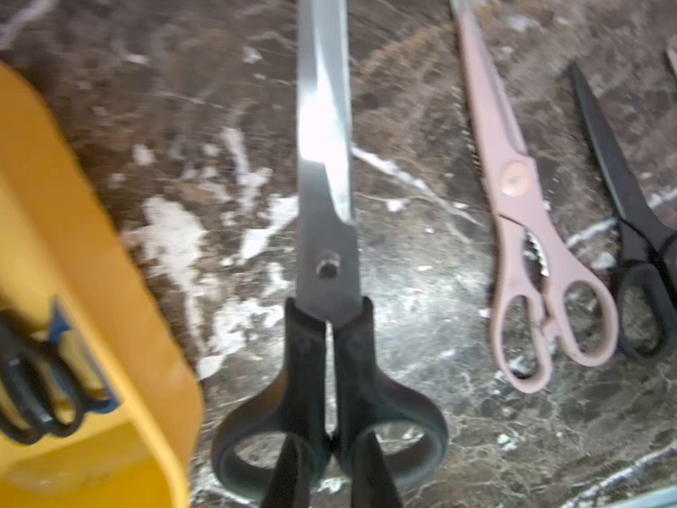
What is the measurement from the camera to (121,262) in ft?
0.567

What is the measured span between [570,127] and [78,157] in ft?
0.819

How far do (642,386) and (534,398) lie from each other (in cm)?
7.3

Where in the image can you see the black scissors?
(326, 265)

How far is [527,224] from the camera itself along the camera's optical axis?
18.4 cm

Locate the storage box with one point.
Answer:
(25,169)

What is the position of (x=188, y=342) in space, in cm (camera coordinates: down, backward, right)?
(4.8, -19.9, -8.7)

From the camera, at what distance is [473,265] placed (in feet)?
0.647

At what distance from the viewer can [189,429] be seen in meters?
0.180

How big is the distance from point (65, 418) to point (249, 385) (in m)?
0.111

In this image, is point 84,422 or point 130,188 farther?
point 84,422

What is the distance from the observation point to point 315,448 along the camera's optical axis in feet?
0.257

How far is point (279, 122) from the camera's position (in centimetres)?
16.9

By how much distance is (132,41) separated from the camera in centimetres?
15.6

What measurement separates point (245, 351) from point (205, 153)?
4.18 inches

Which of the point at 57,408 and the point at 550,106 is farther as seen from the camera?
the point at 57,408

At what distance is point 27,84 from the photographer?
0.515 ft

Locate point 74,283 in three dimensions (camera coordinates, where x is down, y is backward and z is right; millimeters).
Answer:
(11, -134, -104)

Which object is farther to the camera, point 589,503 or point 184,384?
point 589,503
